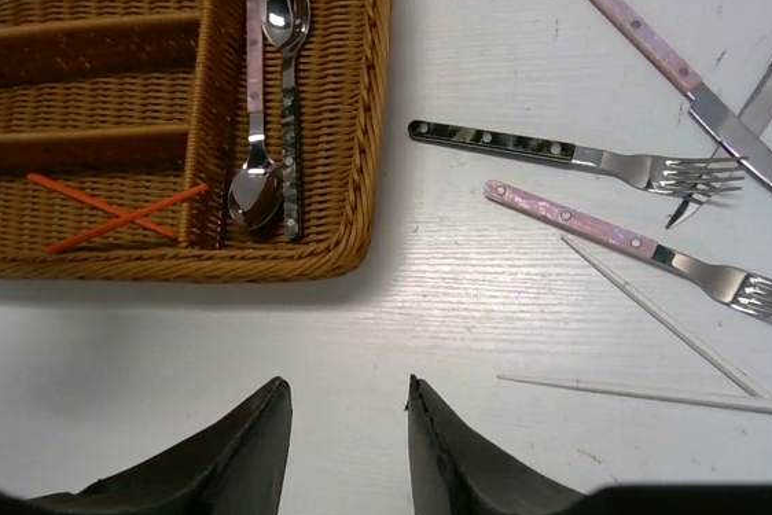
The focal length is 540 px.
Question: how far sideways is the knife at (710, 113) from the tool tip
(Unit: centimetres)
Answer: right: 22.2 centimetres

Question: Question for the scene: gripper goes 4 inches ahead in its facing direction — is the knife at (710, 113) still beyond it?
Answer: yes

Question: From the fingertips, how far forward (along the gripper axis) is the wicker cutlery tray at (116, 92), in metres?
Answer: 0.357 metres

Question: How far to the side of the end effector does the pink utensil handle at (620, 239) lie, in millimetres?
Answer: right: 163 millimetres

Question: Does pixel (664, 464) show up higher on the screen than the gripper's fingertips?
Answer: no

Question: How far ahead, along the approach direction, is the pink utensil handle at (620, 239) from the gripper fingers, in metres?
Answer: 0.178 metres

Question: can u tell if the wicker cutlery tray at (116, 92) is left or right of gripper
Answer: left

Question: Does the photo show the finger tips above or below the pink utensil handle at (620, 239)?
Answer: below

